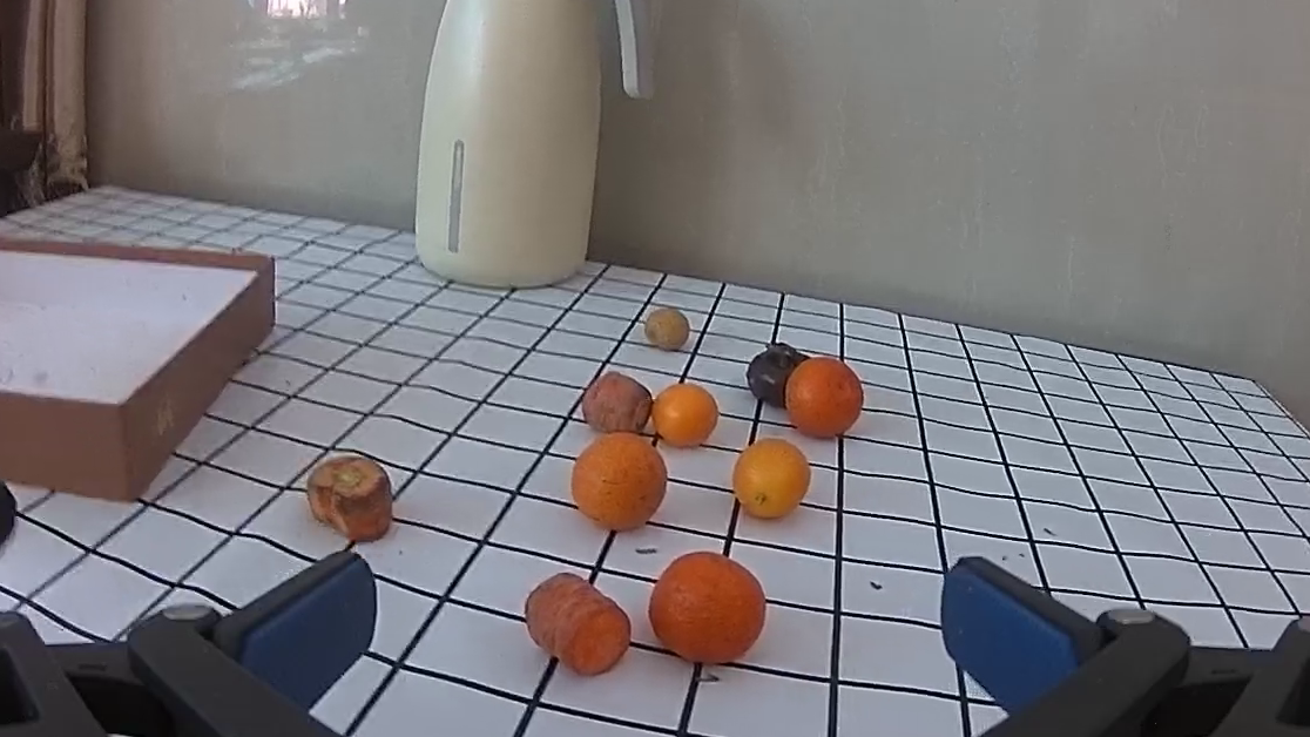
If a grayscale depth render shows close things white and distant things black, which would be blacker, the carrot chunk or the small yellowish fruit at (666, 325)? The small yellowish fruit
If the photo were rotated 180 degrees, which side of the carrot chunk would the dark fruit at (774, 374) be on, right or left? Left
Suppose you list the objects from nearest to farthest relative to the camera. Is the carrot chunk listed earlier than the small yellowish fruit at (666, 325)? Yes
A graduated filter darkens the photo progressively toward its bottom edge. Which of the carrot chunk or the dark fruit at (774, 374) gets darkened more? The carrot chunk
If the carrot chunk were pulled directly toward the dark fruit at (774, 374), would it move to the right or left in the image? Right
